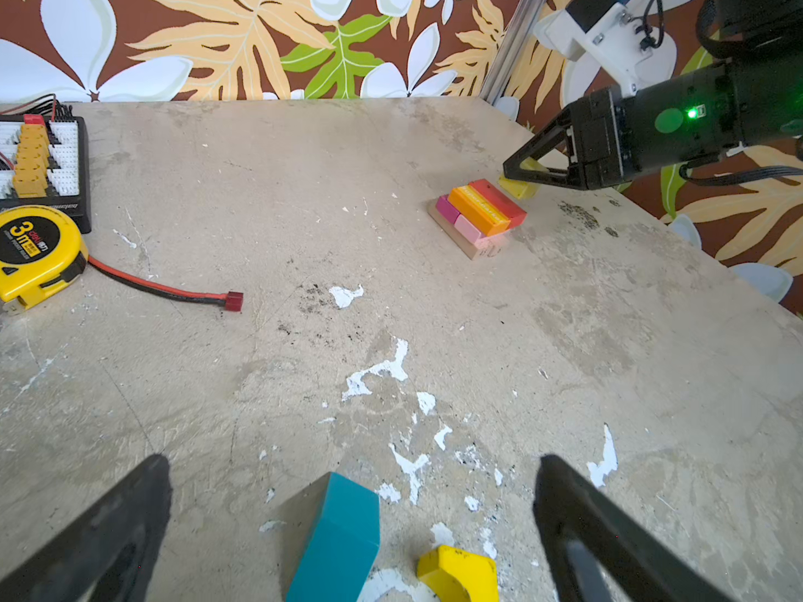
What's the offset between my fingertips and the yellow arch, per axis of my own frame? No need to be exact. right: 5 centimetres / down: 10 centimetres / forward: 3 centimetres
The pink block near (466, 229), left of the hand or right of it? right
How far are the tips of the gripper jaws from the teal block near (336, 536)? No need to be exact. 10 centimetres
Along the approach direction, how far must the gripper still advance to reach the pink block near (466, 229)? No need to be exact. 28 centimetres
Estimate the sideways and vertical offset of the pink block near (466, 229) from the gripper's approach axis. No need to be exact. right: 12 centimetres / down: 5 centimetres
